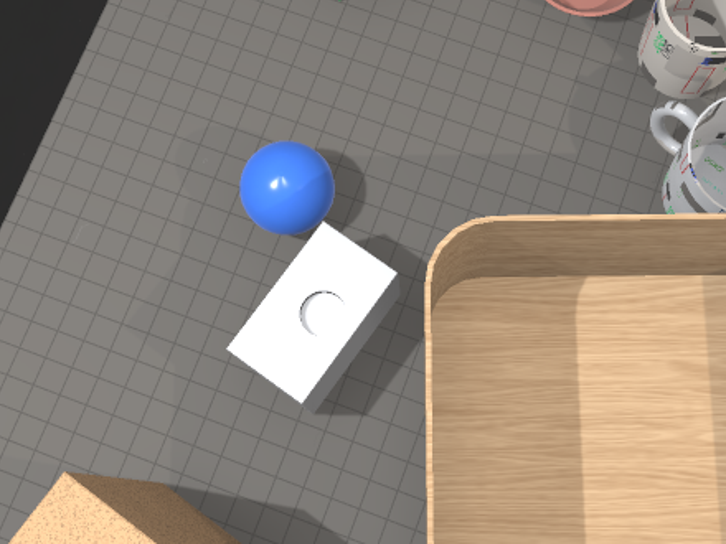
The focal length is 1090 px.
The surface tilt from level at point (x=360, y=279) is 0°.
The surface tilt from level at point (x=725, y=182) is 0°.
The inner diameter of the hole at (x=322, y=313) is 3 centimetres.
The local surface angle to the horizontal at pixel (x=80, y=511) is 0°.
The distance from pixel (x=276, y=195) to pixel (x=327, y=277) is 7 centimetres.
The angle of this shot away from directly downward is 13°.
